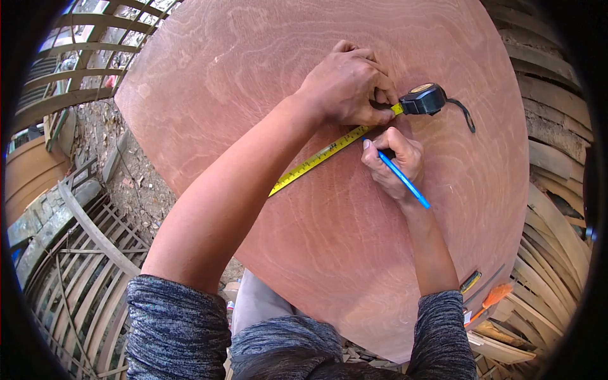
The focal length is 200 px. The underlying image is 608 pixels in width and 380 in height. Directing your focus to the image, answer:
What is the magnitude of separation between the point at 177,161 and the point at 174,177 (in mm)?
36

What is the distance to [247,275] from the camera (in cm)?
59.7

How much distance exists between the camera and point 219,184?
0.491ft

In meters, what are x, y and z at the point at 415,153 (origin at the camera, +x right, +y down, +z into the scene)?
(0.140, -0.048, 0.208)

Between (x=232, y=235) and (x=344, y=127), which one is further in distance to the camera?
(x=344, y=127)

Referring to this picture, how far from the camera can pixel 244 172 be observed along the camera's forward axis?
0.161 meters

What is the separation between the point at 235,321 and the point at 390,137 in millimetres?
610

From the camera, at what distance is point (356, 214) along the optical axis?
334mm

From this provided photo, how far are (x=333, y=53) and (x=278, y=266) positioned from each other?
40.5 cm

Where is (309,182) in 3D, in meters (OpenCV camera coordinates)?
(0.012, -0.016, 0.311)

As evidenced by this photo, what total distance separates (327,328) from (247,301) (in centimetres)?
26.2

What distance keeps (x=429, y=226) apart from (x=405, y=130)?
0.514ft

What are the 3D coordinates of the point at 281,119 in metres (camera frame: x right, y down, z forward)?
(-0.022, -0.076, 0.194)

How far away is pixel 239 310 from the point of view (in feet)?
1.595

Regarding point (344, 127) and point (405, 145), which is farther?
point (344, 127)

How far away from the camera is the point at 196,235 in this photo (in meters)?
0.131

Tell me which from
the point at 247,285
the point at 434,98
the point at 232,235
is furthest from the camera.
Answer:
the point at 247,285

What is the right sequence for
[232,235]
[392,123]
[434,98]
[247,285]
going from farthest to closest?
[247,285], [392,123], [434,98], [232,235]

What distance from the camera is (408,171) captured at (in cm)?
22.1

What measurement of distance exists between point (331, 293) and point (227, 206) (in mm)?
401

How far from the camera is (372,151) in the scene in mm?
245

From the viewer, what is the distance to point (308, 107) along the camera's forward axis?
0.203 m

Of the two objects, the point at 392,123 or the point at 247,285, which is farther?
the point at 247,285
